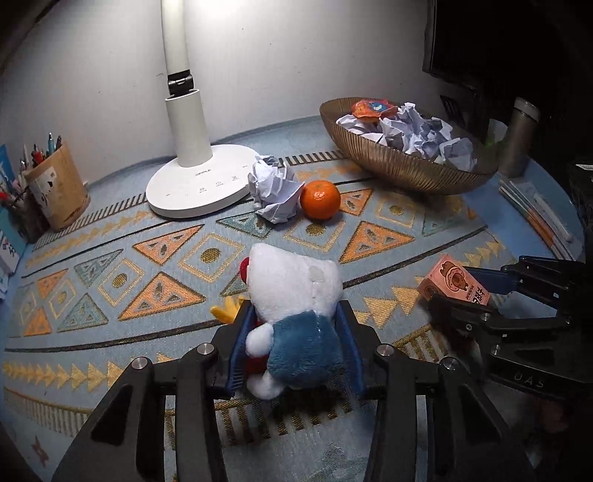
Q: Please compare the basket at (x=406, y=171) and the plush toy at (x=295, y=291) and say which is nearer to the camera.
A: The plush toy.
Q: the orange how wide
A: 1.5 in.
Q: From where this photo was taken, how far away is the white desk lamp?
A: 9.7 in.
Q: Give me the range from the camera to the orange.
A: 7.9 in.
